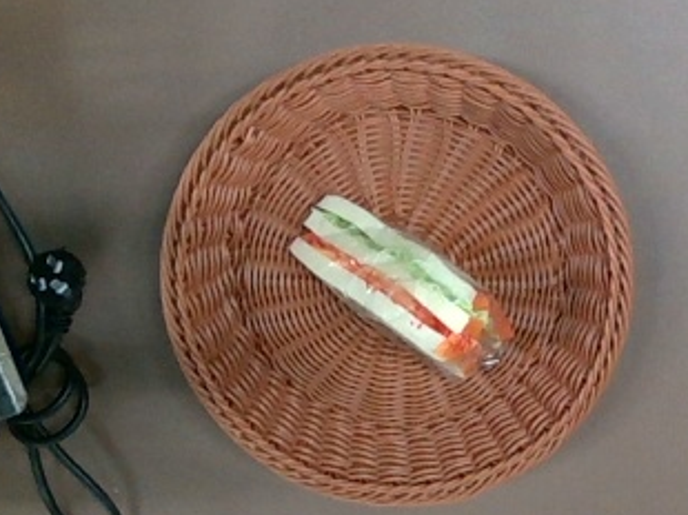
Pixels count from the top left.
**Question:** For my depth test, please say which of the surface at column 449, row 227 and the sandwich located at column 400, row 287 is the farther object.
**Answer:** the surface at column 449, row 227

**Question:** Would you say the surface at column 289, row 371 sits under 32in away from the camera?
**Answer:** yes

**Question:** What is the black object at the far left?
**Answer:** A power plug with its cord

**Question:** Estimate, in the real 3D scene, the distance from the surface at column 600, row 283 to the surface at column 449, row 227. No need to be exact.
**Answer:** 4in

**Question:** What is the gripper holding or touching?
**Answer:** Nothing visible; no gripper in view

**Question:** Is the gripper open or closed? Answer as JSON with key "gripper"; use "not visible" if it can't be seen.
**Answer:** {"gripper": "not visible"}

